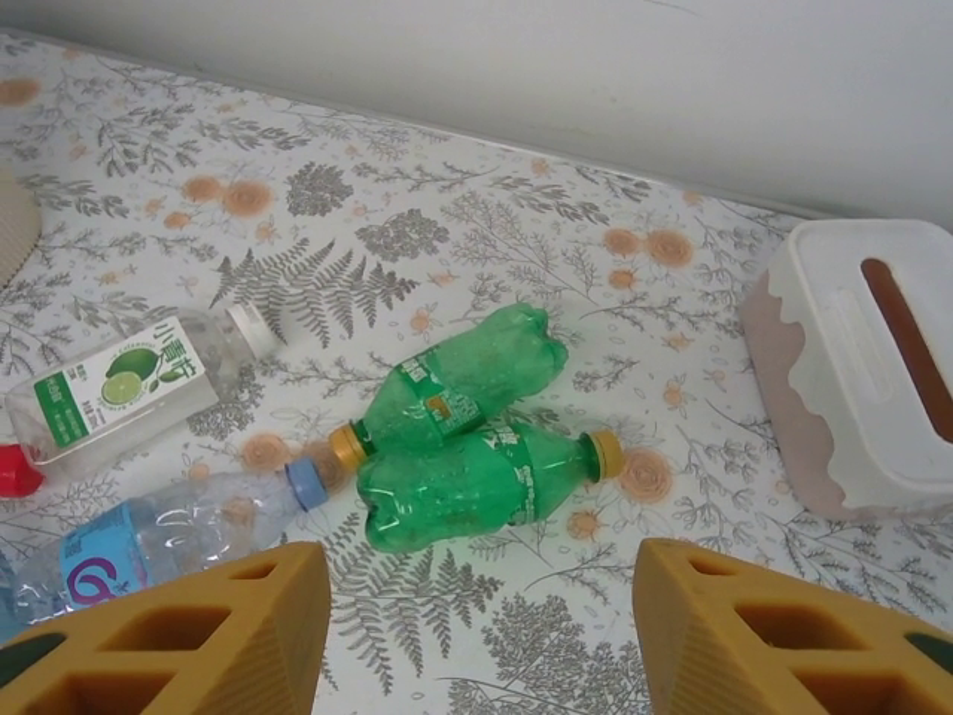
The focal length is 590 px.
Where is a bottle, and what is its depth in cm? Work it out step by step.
Location: (495, 477)
Edges: (367, 508), (619, 448)
Size in pixels = √((619 - 367)² + (508 - 448)²) = 259 px
True size ≈ 15.5 cm
Depth = focal length × true size / size in pixels = 590 × 15.5 / 259 = 35.3 cm
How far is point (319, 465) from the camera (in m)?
0.39
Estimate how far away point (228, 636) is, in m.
0.06
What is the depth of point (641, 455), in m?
0.41
